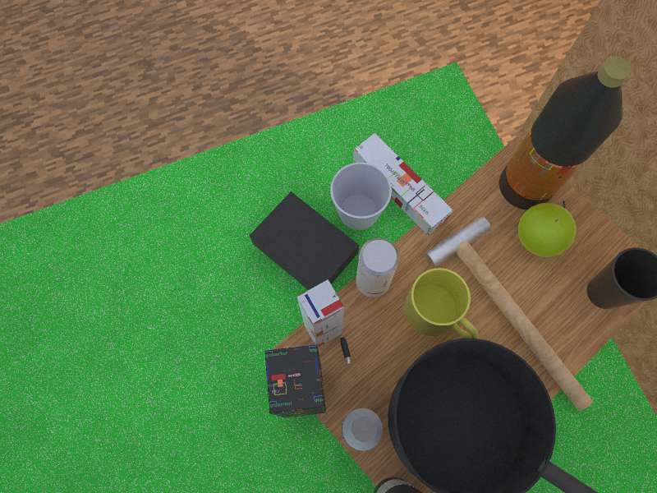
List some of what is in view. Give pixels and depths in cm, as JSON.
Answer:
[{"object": "box", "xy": [295, 381], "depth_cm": 62.2}, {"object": "can", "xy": [376, 267], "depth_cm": 73.3}]

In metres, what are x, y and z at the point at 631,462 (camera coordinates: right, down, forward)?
(0.425, 0.303, 0.781)

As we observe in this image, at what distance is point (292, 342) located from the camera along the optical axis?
2.744 feet

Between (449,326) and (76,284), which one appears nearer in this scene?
(449,326)

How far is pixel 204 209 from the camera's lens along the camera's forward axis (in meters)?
0.91

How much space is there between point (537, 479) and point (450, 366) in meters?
0.20

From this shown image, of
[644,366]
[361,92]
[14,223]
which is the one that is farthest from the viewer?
[361,92]

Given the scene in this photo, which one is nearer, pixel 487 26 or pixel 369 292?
pixel 369 292

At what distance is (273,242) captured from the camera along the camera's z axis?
0.84 m

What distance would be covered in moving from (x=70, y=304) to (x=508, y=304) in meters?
0.67

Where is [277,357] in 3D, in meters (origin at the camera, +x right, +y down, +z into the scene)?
(-0.058, 0.126, 0.631)

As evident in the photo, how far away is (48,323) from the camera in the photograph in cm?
85.0

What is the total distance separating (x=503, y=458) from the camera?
0.78 m

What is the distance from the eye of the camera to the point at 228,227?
897 millimetres

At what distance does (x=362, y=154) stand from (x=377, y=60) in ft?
3.55

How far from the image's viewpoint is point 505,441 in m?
0.79

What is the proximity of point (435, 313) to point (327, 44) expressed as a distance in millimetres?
1310

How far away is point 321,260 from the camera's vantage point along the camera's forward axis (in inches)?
32.82
